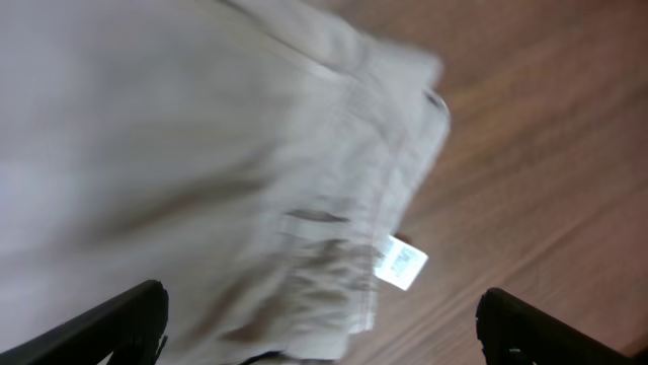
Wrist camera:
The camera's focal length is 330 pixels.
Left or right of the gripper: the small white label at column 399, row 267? Right
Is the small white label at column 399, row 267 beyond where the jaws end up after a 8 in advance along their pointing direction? No
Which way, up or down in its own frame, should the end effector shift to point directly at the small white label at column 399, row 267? Down
